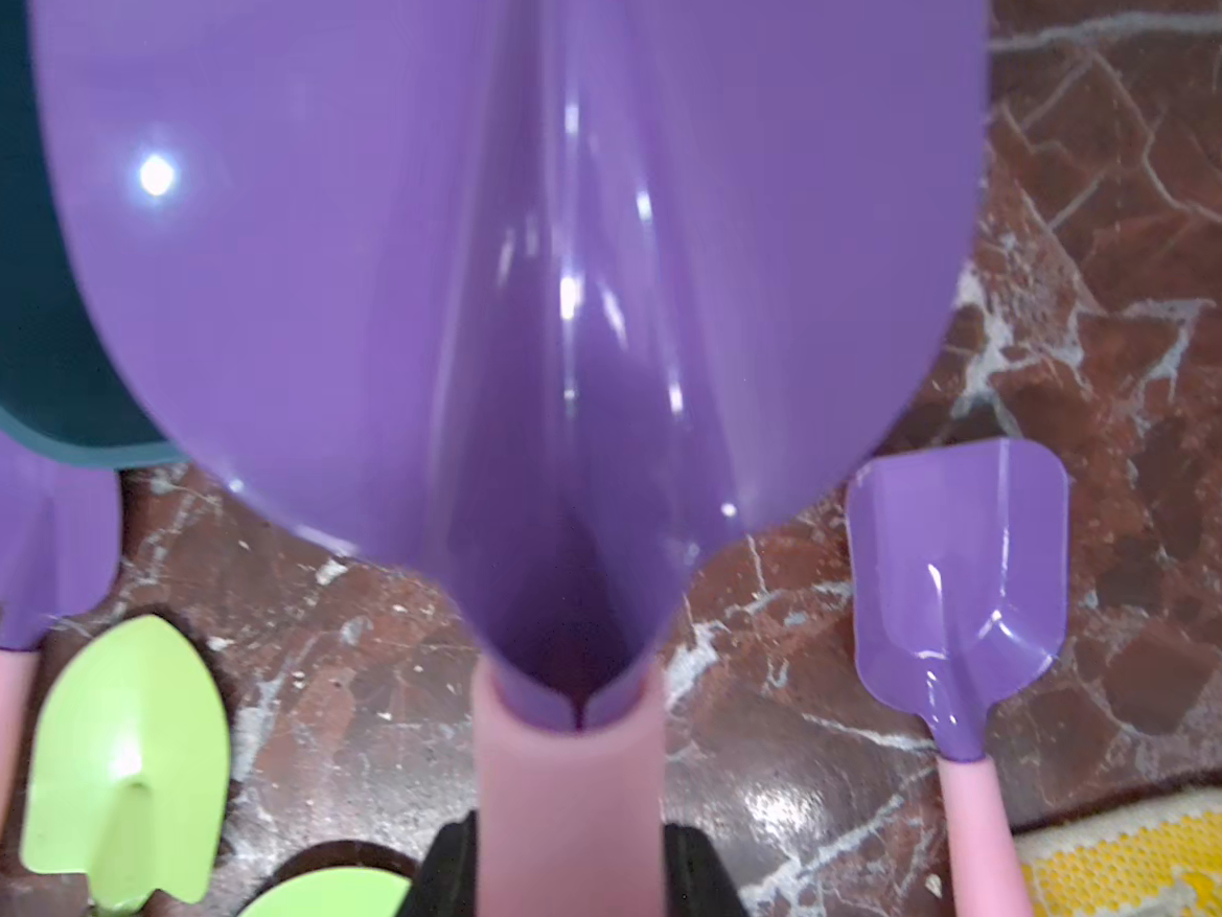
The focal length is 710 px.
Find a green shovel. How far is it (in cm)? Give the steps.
Pixel: (125, 801)
Opposite edges: (23, 836), (213, 858)
Apparent span = sqrt((213 - 23)^2 + (858 - 836)^2) = 191 px
Actual span: about 7.2 cm
Depth = focal length * actual span / apparent span = 710 * 7.2 / 191 = 26.8 cm
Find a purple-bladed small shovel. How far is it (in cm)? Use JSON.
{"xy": [962, 513], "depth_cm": 23.0}
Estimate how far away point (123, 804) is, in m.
0.269
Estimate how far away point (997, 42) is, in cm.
24.0
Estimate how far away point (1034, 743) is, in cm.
25.0
